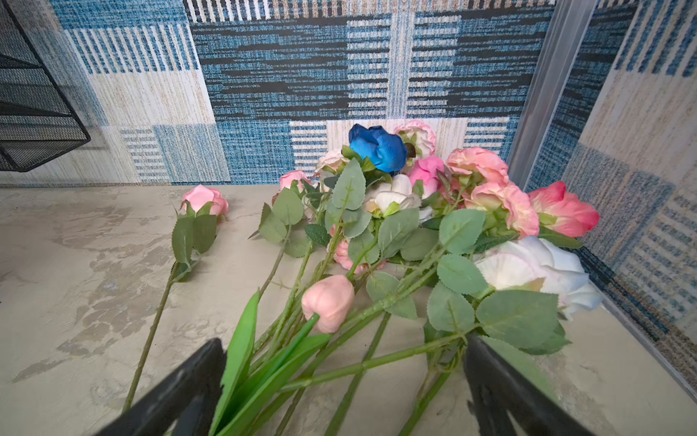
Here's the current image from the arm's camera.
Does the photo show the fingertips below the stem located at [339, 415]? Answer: no
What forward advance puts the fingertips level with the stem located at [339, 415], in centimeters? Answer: 3.5 centimeters
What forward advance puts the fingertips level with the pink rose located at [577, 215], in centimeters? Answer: 19.5 centimeters
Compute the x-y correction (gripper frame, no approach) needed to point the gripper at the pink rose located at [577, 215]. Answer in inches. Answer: 11.0 inches right, 1.7 inches down
